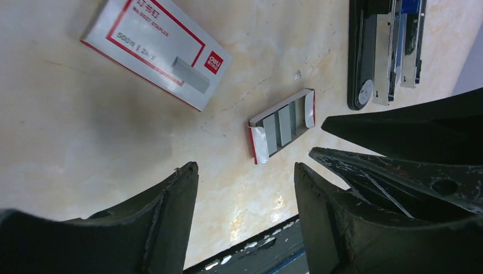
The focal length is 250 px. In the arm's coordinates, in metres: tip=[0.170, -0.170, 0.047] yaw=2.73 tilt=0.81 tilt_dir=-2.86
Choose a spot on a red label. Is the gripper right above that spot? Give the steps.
Red label: at (213, 63)
Going straight down, the gripper lands at: (211, 147)
Offset right in the image ~ -0.004 m
Offset up in the image ~ 0.059 m
Image right, in the arm's axes = (cos(yaw), sin(yaw)) = (cos(2.73), sin(2.73)) = (-0.916, 0.400)
Image up, in the arm's axes = (-sin(yaw), cos(yaw)) = (-0.400, -0.916)
Move = offset right * image right + offset up * image up = -0.004 * (-0.916, 0.400) + 0.059 * (-0.400, -0.916) = (-0.020, -0.056) m
New position = tip + move = (0.170, -0.170) + (-0.020, -0.056) = (0.150, -0.226) m
Length of the move = sqrt((-0.020)**2 + (-0.056)**2) = 0.059 m
Lined up (within 0.02 m)? 0.059 >= 0.02, so no
